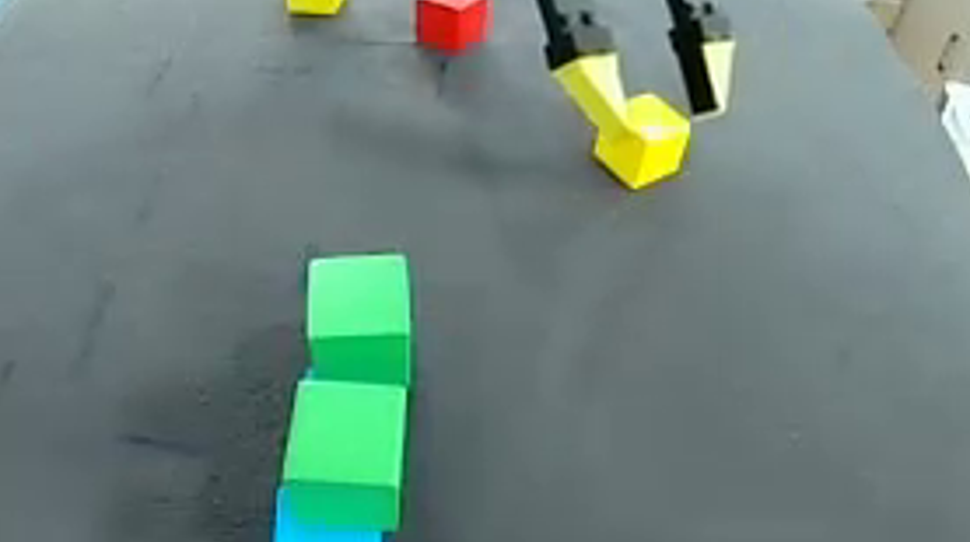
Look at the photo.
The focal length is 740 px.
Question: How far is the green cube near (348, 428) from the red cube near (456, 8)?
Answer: Around 0.283 m.

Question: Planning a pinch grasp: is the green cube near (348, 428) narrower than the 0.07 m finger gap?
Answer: Yes.

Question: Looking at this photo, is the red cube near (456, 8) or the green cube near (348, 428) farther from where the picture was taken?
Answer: The red cube.

